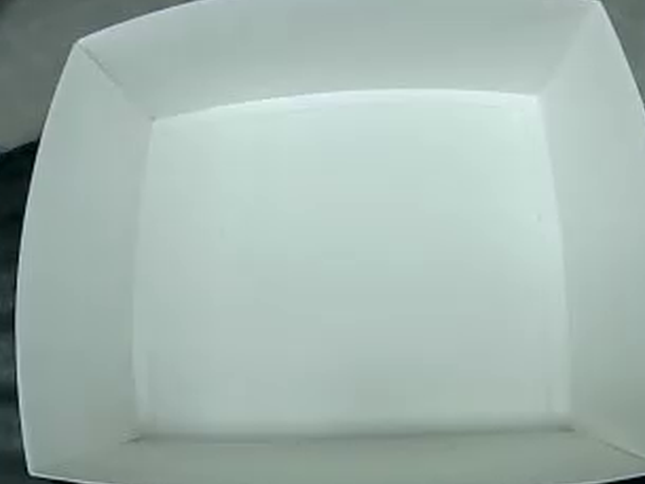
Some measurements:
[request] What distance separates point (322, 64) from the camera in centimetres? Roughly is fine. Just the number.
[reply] 36
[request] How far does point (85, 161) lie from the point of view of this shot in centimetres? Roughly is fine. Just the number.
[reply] 31
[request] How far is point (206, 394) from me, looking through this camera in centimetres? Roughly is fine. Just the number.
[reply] 34
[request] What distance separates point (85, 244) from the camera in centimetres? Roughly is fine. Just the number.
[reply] 31
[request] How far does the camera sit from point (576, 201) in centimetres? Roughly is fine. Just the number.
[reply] 31
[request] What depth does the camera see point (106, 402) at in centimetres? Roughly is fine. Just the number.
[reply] 31
